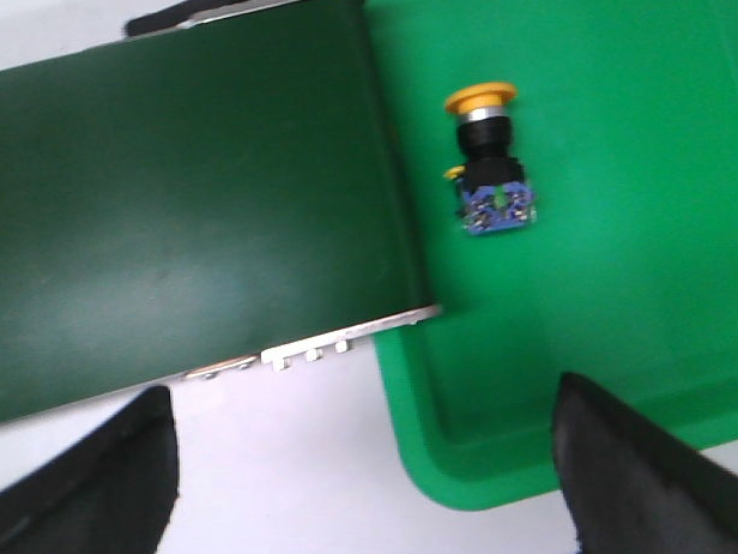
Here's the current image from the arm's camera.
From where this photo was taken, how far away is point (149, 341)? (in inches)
10.0 in
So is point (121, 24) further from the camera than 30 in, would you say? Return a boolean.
false
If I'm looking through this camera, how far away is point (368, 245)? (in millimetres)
264 mm
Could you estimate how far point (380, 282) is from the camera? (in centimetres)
26.2 cm
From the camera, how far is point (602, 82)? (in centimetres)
35.0 cm
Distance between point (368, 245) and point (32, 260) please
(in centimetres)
14.6 cm
